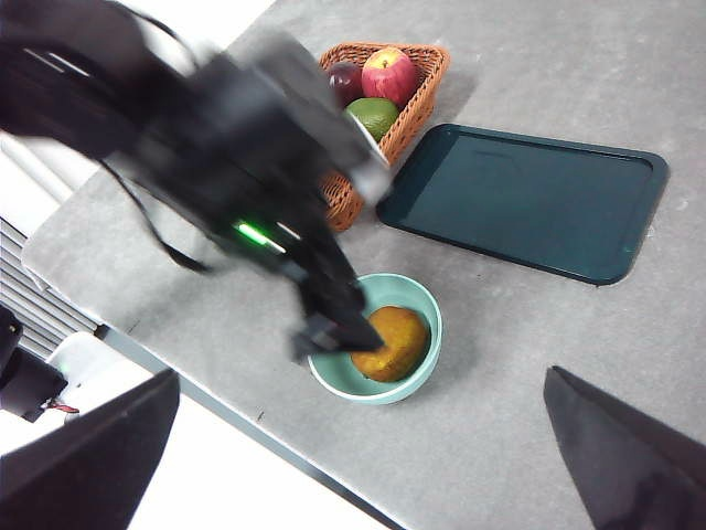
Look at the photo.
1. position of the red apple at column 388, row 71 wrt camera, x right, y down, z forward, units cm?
3.3, -23.2, 60.2
